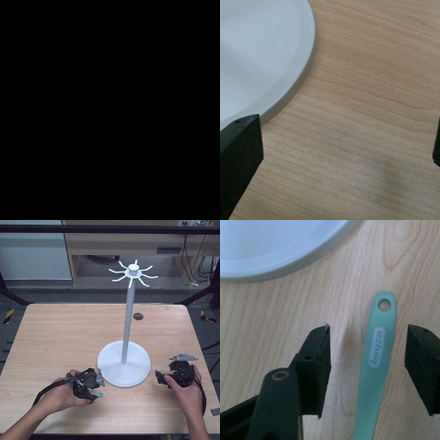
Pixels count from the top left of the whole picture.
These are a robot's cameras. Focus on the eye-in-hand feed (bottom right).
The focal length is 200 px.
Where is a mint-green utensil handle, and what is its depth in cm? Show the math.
Location: (374, 376)
Edge pixels: (360, 363), (388, 368)
Size in pixels = √((388 − 360)² + (368 − 363)²) = 28 px
True size ≈ 1.8 cm
Distance = focal length × true size / size in pixels = 200 × 1.8 / 28 = 12.9 cm
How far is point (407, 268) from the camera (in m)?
0.125
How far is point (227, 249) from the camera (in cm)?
13.3
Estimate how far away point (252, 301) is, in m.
0.142
